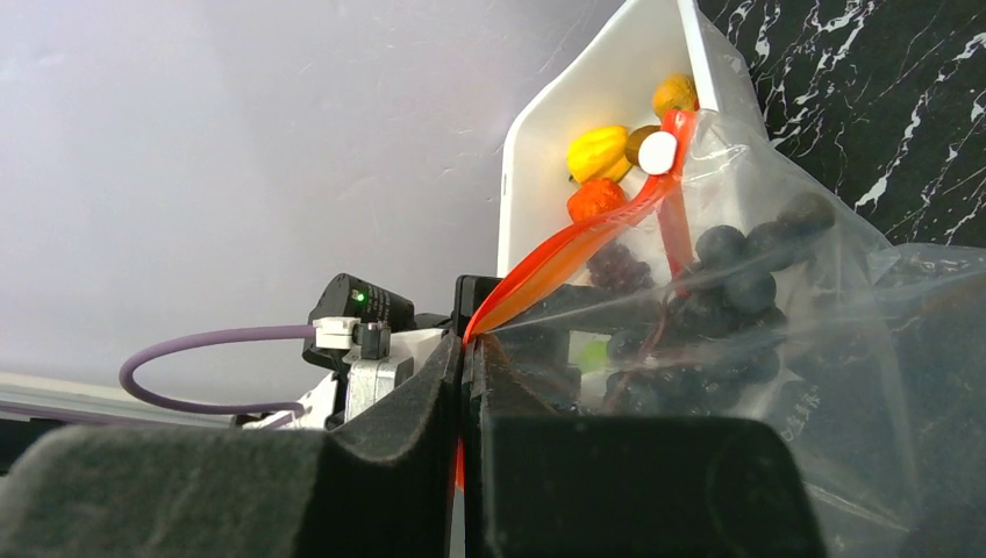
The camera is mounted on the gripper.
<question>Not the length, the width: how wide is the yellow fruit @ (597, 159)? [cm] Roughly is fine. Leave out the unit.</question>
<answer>8</answer>
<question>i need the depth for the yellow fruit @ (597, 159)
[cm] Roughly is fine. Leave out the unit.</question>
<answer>68</answer>
